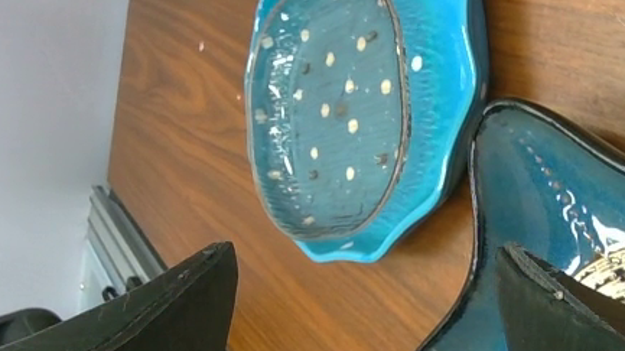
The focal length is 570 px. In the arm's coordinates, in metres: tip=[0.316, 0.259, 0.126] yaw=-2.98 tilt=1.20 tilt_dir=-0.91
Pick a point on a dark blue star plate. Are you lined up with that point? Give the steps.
Dark blue star plate: at (588, 265)
Where the gripper would land if lowered vertically: (570, 245)
Gap right in the image ≈ 0.004 m
Gap up in the image ≈ -0.007 m
Image right, in the arm's axes = (cos(yaw), sin(yaw)) = (cos(-2.98), sin(-2.98)) = (-0.987, -0.161)
Image up, in the arm's axes = (-sin(yaw), cos(yaw)) = (0.161, -0.987)
Move = gap right × image right + gap up × image up = 0.004 × (-0.987, -0.161) + (-0.007) × (0.161, -0.987) = (-0.005, 0.006) m
Goal = tip + move = (0.316, 0.259) + (-0.005, 0.006) = (0.311, 0.265) m
Length of the move = √((-0.005)² + 0.006²) = 0.008 m
Lined up (within 0.02 m)? 0.008 < 0.02, so yes
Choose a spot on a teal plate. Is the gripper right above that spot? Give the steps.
Teal plate: at (357, 96)
Where the gripper would land if lowered vertically: (570, 245)
Gap right in the image ≈ -0.126 m
Gap up in the image ≈ 0.079 m
Image right, in the arm's axes = (cos(yaw), sin(yaw)) = (cos(-2.98), sin(-2.98)) = (-0.987, -0.161)
Image up, in the arm's axes = (-sin(yaw), cos(yaw)) = (0.161, -0.987)
Move = gap right × image right + gap up × image up = -0.126 × (-0.987, -0.161) + 0.079 × (0.161, -0.987) = (0.137, -0.058) m
Goal = tip + move = (0.316, 0.259) + (0.137, -0.058) = (0.453, 0.201) m
Length of the move = √(0.137² + (-0.058)²) = 0.149 m
Lined up (within 0.02 m)? 0.149 ≥ 0.02, so no
